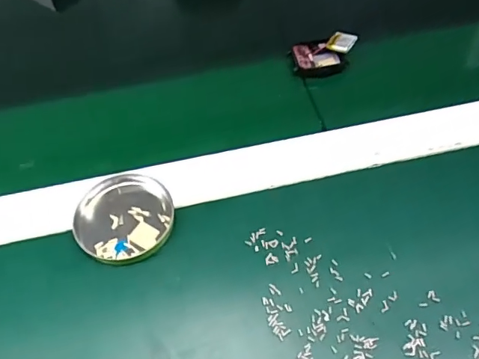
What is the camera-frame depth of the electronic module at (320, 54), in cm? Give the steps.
Edge pixels: (291, 59), (358, 38)
Actual size parallel to the image plane ≈ 6.1 cm
Size in the image = √((358 - 291)² + (59 - 38)²) = 70 px
Focal length ≈ 490 px
Depth = focal length · actual size / size in the image = 490 · 6.1 / 70 = 42.7 cm
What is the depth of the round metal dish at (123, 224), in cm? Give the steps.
Edge pixels: (72, 219), (174, 219)
Actual size parallel to the image plane ≈ 6.9 cm
Size in the image = 174 - 72 = 102 px
Depth = focal length · actual size / size in the image = 490 · 6.9 / 102 = 33.1 cm
